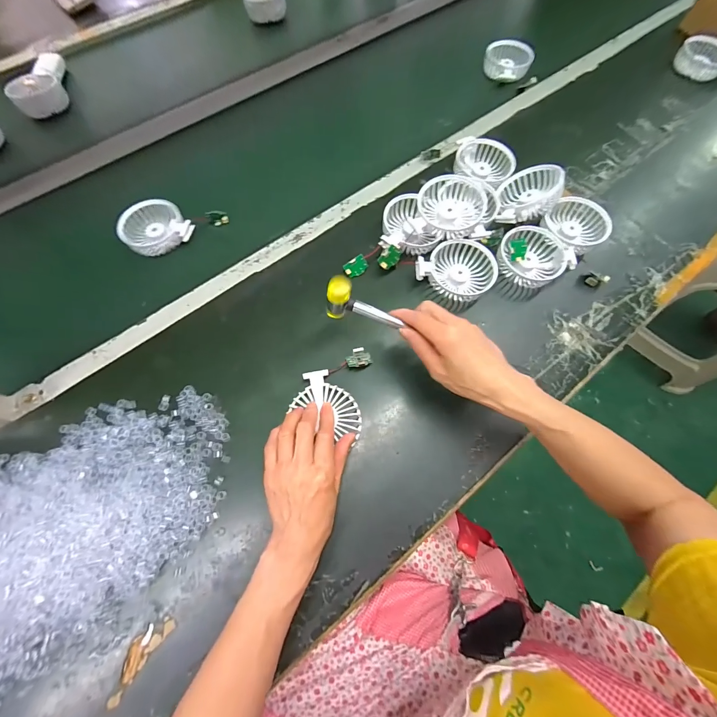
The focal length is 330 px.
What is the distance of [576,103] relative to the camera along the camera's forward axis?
1.977ft

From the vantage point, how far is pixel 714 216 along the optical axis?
53.1cm

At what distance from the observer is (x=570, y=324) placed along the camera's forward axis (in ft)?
1.481

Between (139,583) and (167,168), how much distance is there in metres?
0.732

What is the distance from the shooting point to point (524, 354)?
0.441 metres

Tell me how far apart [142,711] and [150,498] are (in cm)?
18.4

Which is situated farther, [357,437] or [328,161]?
[328,161]

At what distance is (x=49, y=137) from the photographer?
644 millimetres

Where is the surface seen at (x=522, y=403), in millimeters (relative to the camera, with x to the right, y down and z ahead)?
(158, 43, 314)

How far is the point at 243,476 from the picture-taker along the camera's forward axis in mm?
375

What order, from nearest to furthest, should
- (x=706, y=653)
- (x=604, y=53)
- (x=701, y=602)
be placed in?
1. (x=706, y=653)
2. (x=701, y=602)
3. (x=604, y=53)

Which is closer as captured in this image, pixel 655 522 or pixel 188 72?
pixel 655 522

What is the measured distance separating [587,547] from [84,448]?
4.013 ft

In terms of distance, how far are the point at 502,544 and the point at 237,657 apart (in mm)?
926

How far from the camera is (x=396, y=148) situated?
0.778m

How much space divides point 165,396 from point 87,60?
0.830m

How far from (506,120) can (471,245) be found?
1.030 feet

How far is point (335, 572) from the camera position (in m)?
0.344

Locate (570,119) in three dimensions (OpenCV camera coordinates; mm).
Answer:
(387, -437, 596)

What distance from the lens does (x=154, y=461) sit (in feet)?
1.199

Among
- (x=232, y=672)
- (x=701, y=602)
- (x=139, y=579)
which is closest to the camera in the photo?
(x=701, y=602)

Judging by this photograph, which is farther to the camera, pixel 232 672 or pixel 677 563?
pixel 232 672

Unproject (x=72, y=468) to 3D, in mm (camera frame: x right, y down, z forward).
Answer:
(-312, 120, 355)
